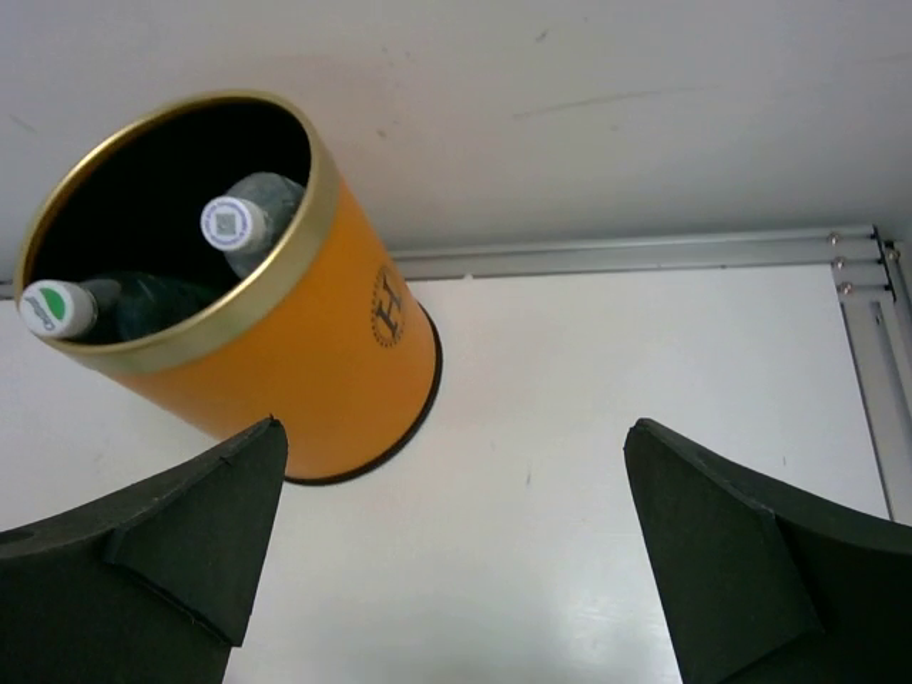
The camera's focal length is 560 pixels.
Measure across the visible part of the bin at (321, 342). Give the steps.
Real span ≈ 33.6 cm
Opposite edges: (71, 170), (439, 374)
Span in pixels = sqrt((439 - 71)^2 + (374 - 170)^2) = 421 px
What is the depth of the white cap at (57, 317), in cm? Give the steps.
Real span ≈ 3.2 cm
Opposite edges: (57, 281), (57, 338)
Span in pixels = 338 - 281 = 57 px
Depth = focal length * real span / span in pixels = 560 * 3.2 / 57 = 31.4 cm
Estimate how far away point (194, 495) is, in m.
0.10
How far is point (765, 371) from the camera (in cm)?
48.2
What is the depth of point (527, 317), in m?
0.57
